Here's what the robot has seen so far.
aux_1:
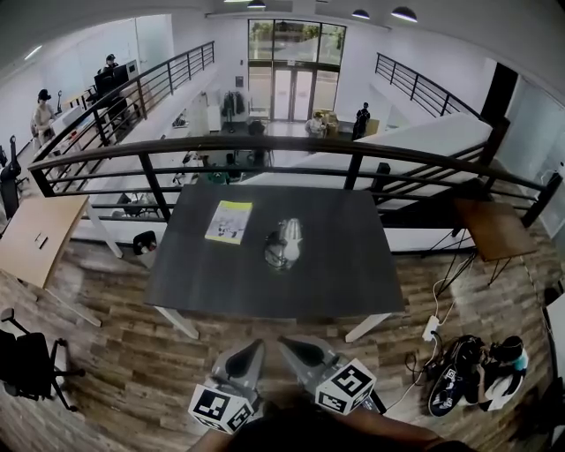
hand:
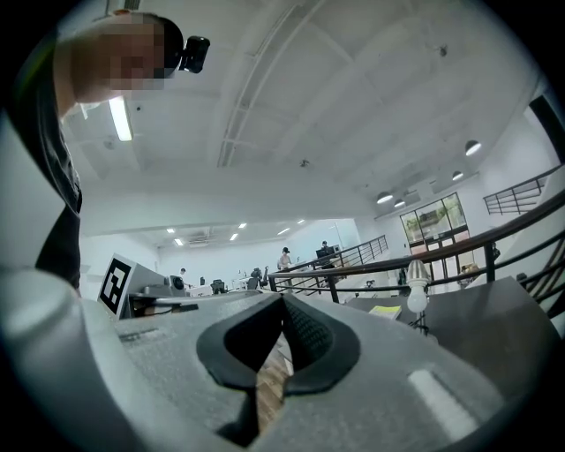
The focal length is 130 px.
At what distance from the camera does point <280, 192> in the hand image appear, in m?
Along the camera's viewing axis, point <280, 192> in the hand image is 3.25 m out.
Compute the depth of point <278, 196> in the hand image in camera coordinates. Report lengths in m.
The image puts point <278, 196> in the hand image at a depth of 3.22 m.
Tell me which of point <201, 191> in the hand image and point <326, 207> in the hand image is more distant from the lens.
Comparing point <201, 191> in the hand image with point <326, 207> in the hand image, the object at greater depth is point <326, 207> in the hand image.
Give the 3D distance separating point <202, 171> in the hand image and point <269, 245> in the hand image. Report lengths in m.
Taking depth into account, point <202, 171> in the hand image and point <269, 245> in the hand image are 5.17 m apart.
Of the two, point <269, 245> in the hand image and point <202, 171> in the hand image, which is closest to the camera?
For point <269, 245> in the hand image versus point <202, 171> in the hand image, closer to the camera is point <202, 171> in the hand image.
